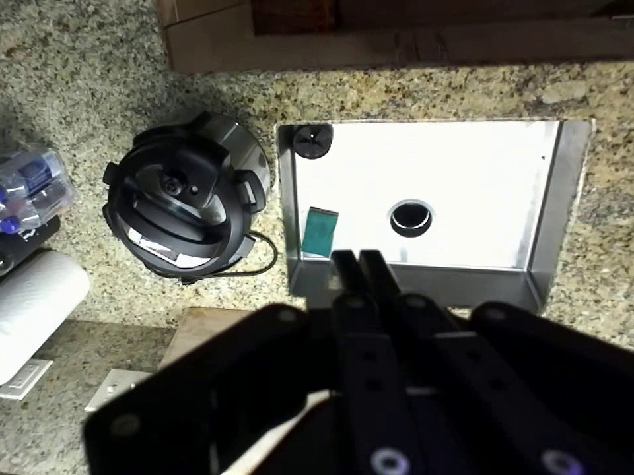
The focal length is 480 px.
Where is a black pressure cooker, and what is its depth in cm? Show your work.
Location: (183, 198)
Edge pixels: (107, 198), (266, 196)
Span in the image = sqrt((266 - 107)^2 + (198 - 196)^2) = 159 px
Real span: about 24.9 cm
Distance = focal length * real span / span in the image = 480 * 24.9 / 159 = 75.2 cm
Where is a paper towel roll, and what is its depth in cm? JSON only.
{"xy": [19, 316], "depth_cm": 96.4}
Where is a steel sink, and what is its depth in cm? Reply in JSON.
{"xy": [564, 165], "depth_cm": 88.2}
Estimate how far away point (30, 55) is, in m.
0.92
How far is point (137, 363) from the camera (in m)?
1.08
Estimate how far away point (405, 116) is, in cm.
82.5
